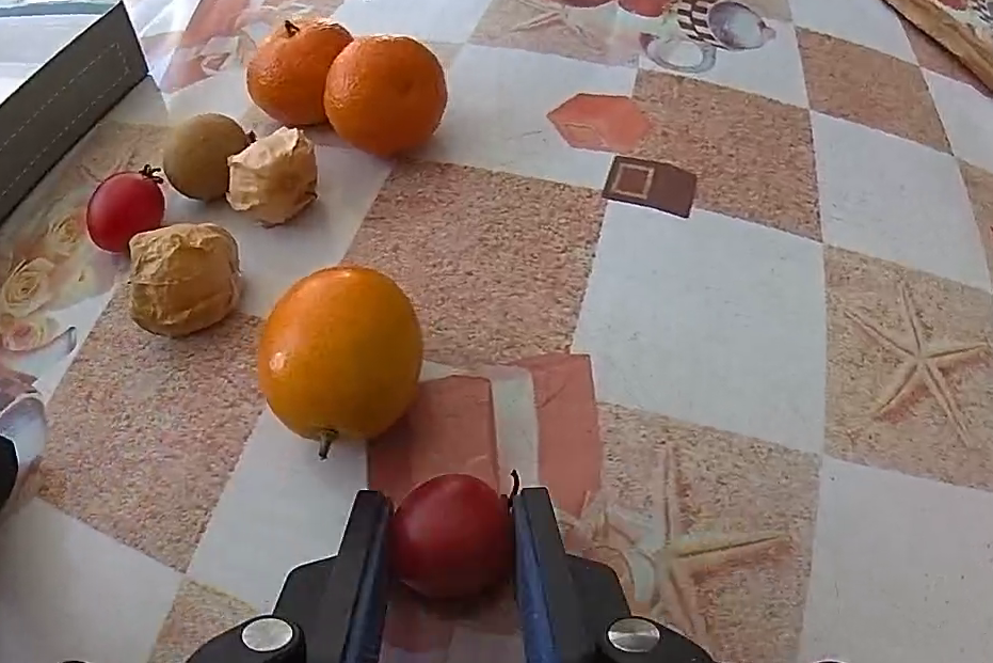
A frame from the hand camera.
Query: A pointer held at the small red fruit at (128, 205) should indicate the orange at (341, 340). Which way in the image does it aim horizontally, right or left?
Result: Right
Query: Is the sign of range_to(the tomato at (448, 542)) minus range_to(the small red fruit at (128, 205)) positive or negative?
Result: Negative
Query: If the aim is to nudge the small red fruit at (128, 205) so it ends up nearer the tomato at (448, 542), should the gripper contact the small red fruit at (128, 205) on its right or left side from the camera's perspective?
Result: Left
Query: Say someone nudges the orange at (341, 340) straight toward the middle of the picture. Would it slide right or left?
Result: Right
